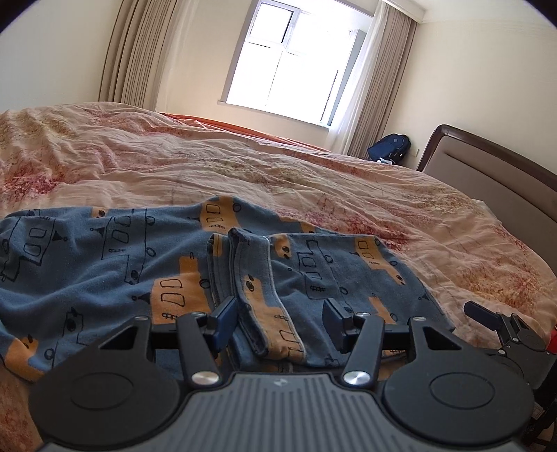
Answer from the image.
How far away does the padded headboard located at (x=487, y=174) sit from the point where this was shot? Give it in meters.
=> 1.24
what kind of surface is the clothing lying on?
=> a bed with a floral bedspread
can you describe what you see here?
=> a dark blue garment with orange-brown patches is spread out and partly folded on a bed with a pinkish floral cover. there's a bright window with light curtains behind it, a brown headboard on the right and a small dark blue bag-like item at the far edge of the bed. black gripper parts show along the bottom.
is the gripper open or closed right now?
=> open
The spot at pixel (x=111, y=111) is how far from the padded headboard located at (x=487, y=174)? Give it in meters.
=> 1.93
